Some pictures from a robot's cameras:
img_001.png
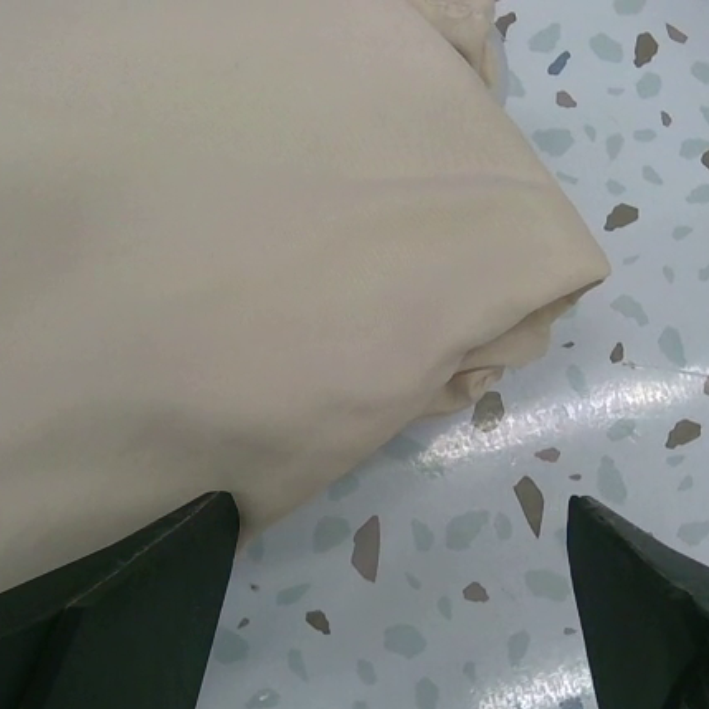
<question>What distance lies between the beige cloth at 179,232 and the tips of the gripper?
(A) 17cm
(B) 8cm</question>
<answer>B</answer>
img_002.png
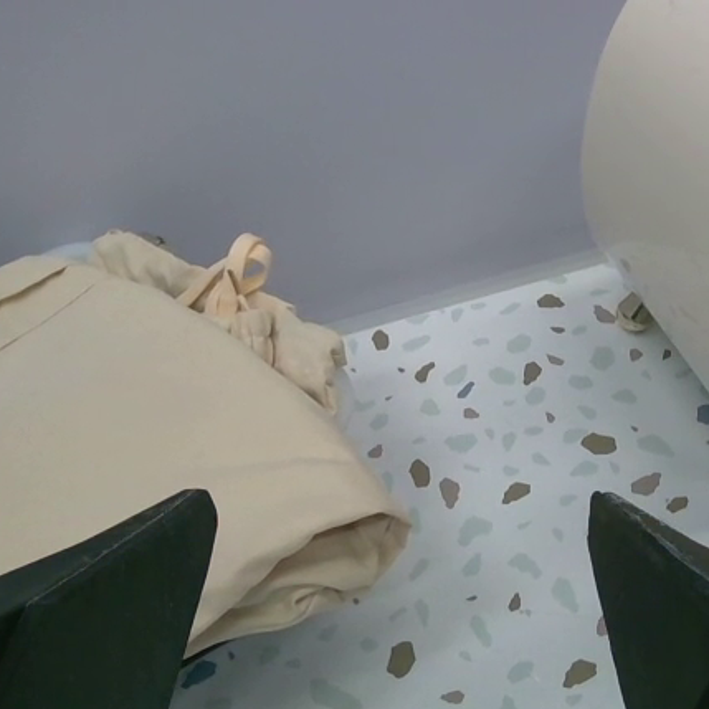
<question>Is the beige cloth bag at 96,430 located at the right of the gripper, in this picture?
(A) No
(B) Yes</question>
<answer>A</answer>
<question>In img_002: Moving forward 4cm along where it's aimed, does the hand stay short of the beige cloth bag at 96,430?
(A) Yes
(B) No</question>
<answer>A</answer>
